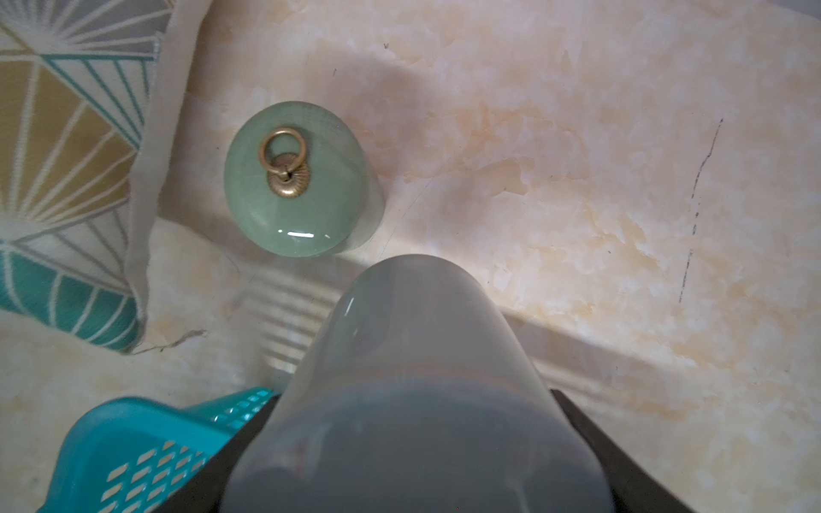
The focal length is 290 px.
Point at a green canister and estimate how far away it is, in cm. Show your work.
Location: (303, 193)
Opposite edges: (233, 216), (363, 152)
Span in pixels = √((363 - 233)² + (216 - 152)²) = 145 px
True span ≈ 7.8 cm
Distance from the camera = focal length × true span / span in pixels = 290 × 7.8 / 145 = 15.6 cm
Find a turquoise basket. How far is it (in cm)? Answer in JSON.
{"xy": [138, 446], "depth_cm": 16.9}
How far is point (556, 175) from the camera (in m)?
0.24
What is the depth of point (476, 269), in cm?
24.2
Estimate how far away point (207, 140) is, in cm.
24.1
